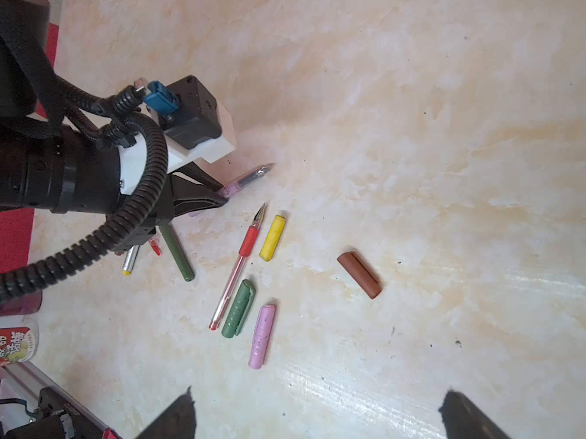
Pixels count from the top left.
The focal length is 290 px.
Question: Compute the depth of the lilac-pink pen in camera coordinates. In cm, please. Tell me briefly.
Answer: Roughly 31.2 centimeters.

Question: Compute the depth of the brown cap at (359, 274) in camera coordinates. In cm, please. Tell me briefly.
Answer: Roughly 23.2 centimeters.

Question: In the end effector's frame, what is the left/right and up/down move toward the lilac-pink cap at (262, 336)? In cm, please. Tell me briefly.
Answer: You'd move 5.1 centimeters left and 11.0 centimeters down.

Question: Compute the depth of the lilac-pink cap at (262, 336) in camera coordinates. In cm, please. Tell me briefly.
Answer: Roughly 27.5 centimeters.

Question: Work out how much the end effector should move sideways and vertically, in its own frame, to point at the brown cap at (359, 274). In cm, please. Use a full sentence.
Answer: It's 3.4 centimeters right and 3.8 centimeters down in the gripper's frame.

